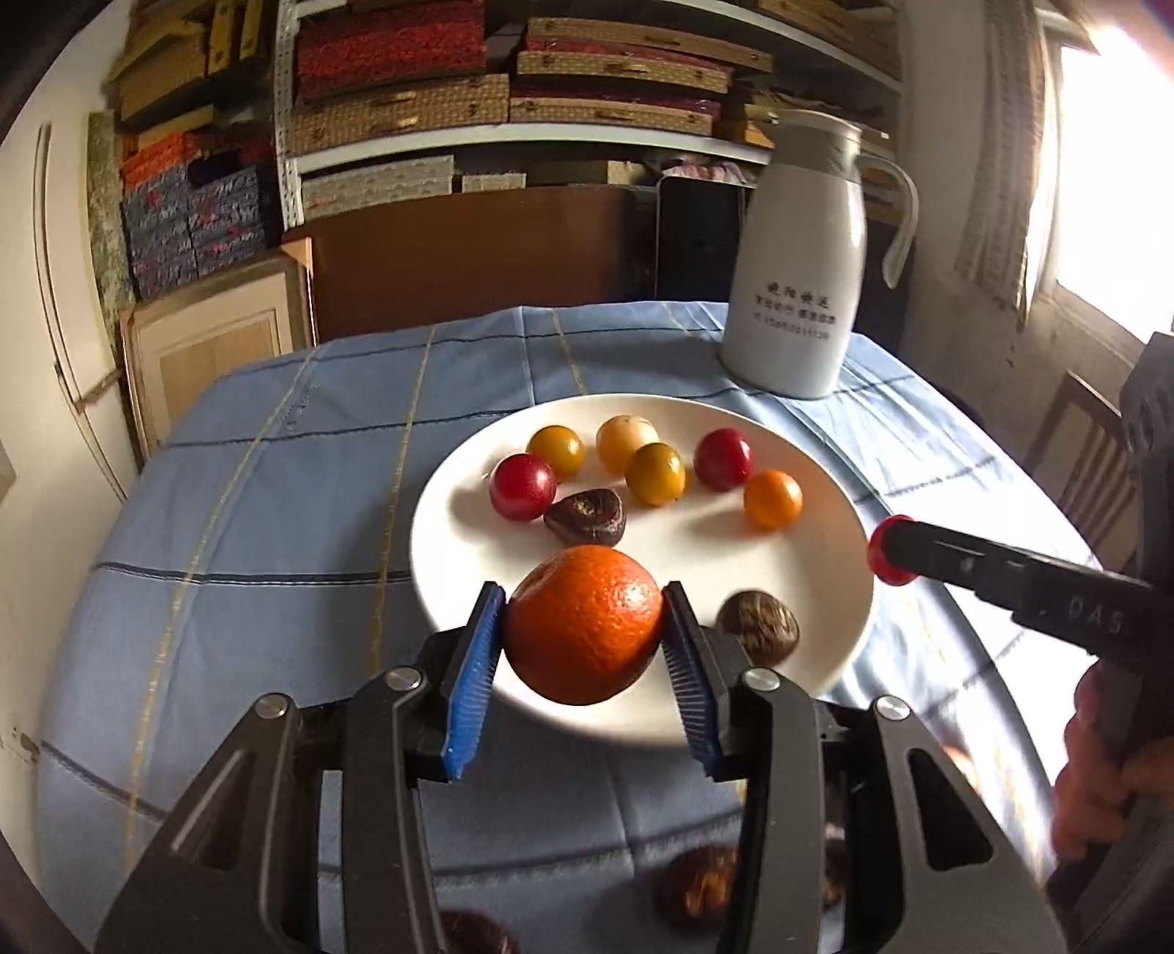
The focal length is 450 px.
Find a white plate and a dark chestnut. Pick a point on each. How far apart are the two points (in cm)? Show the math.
White plate: at (815, 544), depth ≈ 24.7 cm
Dark chestnut: at (585, 518), depth ≈ 24.5 cm
Gap in the image plane ≈ 14.1 cm
Depth gap = 24.7 - 24.5 = 0.2 cm
Total distance = √(gap in the image plane² + depth gap²) = √(14.1² + 0.2²) = 14.1 cm
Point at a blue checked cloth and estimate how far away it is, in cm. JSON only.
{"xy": [257, 529], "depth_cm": 25.9}
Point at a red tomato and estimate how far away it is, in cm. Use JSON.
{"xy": [890, 560], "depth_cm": 14.0}
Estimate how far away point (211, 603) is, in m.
0.207
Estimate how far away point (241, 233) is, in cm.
80.6
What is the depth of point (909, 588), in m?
0.236
